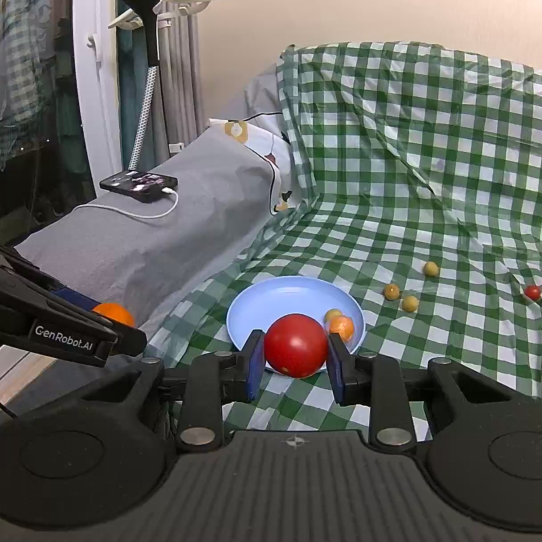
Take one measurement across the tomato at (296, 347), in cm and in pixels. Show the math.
Physical span ≈ 2.7 cm
Opposite edges: (296, 314), (296, 378)
Span in pixels = 378 - 314 = 64 px
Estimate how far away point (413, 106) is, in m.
0.689
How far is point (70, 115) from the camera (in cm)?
116.1
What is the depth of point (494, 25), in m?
0.588
